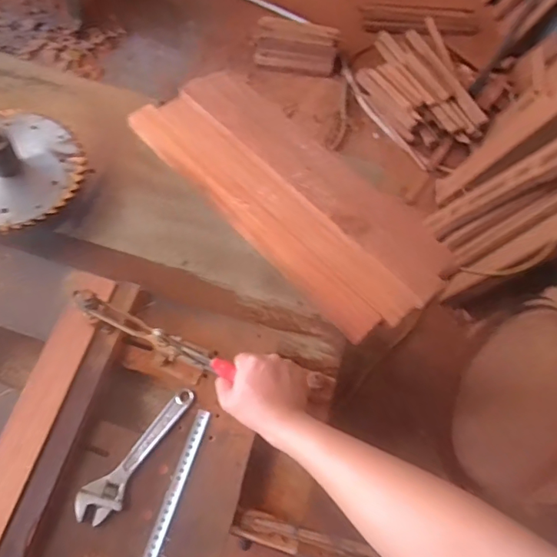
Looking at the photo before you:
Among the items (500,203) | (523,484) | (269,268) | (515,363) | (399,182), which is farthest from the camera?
(399,182)

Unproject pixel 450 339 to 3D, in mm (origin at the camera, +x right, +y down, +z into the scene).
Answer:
(580, 210, 1776)

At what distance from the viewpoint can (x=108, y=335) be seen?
65.4cm

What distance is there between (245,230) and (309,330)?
19.9cm

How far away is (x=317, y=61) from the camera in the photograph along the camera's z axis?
2.257m

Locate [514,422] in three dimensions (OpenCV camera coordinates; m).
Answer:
(0.604, 0.375, 1.362)

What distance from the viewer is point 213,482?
0.621 meters

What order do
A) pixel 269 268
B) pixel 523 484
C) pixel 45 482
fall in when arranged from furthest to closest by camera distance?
pixel 523 484 → pixel 269 268 → pixel 45 482

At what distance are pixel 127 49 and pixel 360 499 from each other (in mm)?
2413

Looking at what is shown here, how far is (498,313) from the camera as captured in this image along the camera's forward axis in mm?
1760

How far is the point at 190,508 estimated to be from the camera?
60.2 centimetres

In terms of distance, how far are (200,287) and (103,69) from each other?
5.941 feet

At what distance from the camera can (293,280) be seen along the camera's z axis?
82.1 cm

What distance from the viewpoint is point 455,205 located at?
176.9 centimetres

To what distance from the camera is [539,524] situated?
1.236 meters

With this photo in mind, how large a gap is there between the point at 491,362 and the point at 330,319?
867 millimetres

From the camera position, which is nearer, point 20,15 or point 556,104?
point 556,104

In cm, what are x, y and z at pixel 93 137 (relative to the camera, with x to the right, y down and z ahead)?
(-35.0, -26.4, 88.7)

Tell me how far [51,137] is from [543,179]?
1.278 m

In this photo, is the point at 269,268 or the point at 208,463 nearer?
the point at 208,463

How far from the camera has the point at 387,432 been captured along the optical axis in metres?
1.608

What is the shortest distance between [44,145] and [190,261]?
303 millimetres
